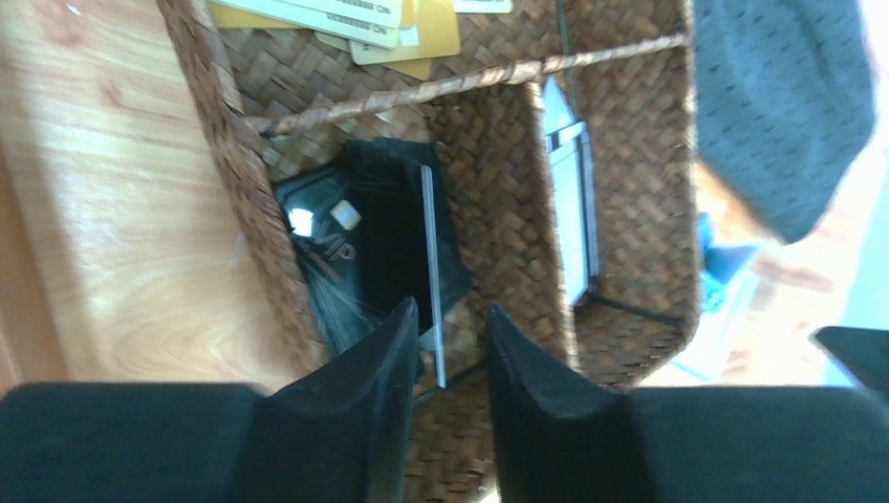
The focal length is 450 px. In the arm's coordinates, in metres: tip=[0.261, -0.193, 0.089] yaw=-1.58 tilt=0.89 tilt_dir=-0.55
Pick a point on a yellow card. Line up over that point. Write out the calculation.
Yellow card: pixel (427, 41)
Going straight down, the gripper lands at: (371, 276)
Error right in the image ≈ 0.029 m
Error up in the image ≈ 0.107 m
Image right, in the arm's axes = (cos(yaw), sin(yaw)) = (cos(-1.58), sin(-1.58)) = (-0.009, -1.000)
Image up, in the arm's axes = (-sin(yaw), cos(yaw)) = (1.000, -0.009)
Move = error right × image right + error up × image up = 0.029 × (-0.009, -1.000) + 0.107 × (1.000, -0.009) = (0.107, -0.030) m
New position = tip + move = (0.261, -0.193) + (0.107, -0.030) = (0.368, -0.223) m
Distance to move = √(0.107² + (-0.030)²) = 0.111 m
Lined up to begin with (within 0.02 m)? 0.111 ≥ 0.02, so no
